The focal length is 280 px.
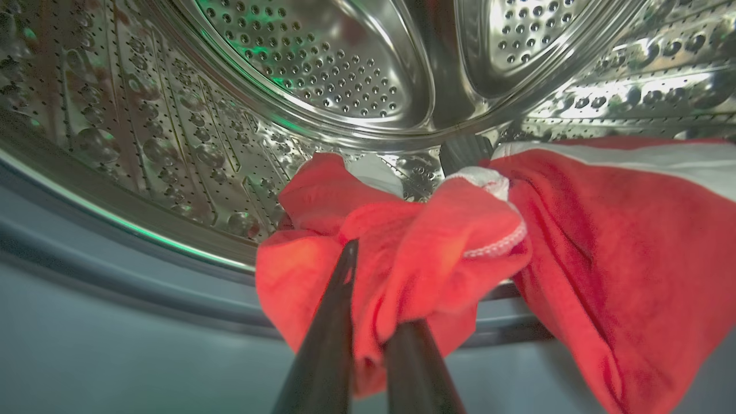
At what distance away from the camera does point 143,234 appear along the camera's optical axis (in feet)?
0.440

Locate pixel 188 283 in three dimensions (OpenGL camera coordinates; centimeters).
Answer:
(-8.8, -4.1, -13.6)

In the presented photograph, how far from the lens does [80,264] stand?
108mm

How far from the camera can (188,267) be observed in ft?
0.460

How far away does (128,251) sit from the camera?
12.5 centimetres

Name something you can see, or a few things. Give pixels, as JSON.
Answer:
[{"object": "steel drum", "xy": [322, 63]}]

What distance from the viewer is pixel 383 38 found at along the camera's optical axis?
30.9 cm

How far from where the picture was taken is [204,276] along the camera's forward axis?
5.62 inches

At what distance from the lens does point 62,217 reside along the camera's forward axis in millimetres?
111

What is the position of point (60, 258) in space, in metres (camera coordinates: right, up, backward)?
(-0.122, -0.023, -0.104)

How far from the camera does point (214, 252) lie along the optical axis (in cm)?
15.3
